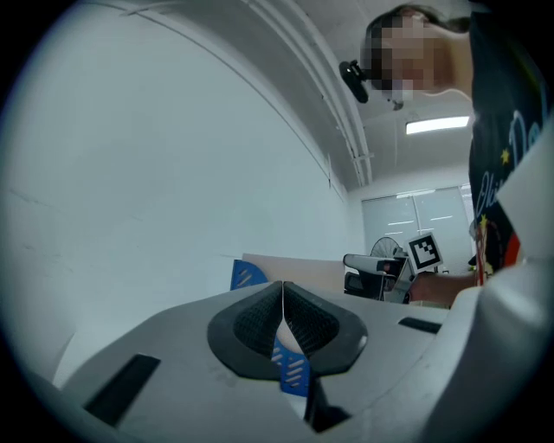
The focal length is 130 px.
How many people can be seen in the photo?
There is one person in view.

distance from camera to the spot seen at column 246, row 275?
~275 millimeters

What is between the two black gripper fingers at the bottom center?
A blue and white object

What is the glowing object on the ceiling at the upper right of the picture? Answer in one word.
Light

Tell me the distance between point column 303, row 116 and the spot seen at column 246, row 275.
~1869 millimeters

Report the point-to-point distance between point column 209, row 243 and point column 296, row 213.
~627 millimeters

